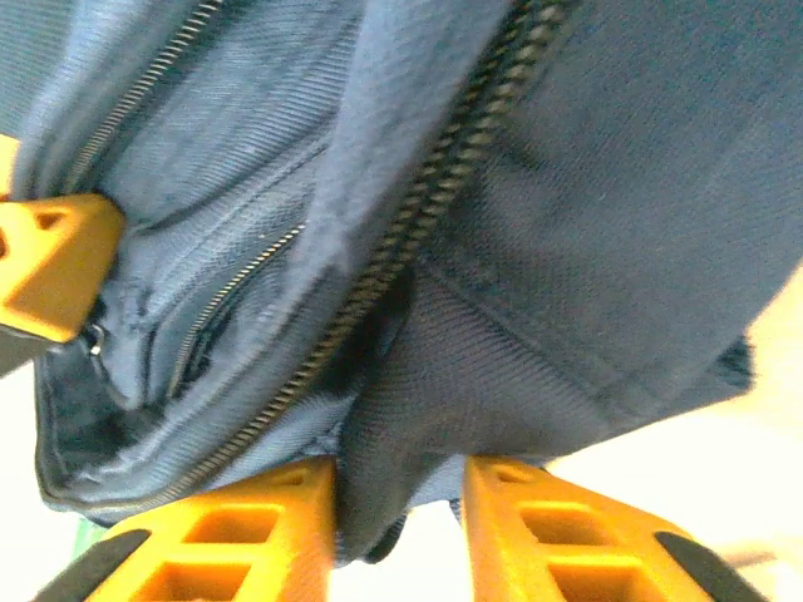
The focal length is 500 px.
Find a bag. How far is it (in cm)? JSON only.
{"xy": [447, 228], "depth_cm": 8.1}
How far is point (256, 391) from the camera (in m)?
0.082
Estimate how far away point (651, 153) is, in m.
0.082
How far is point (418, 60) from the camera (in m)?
0.070
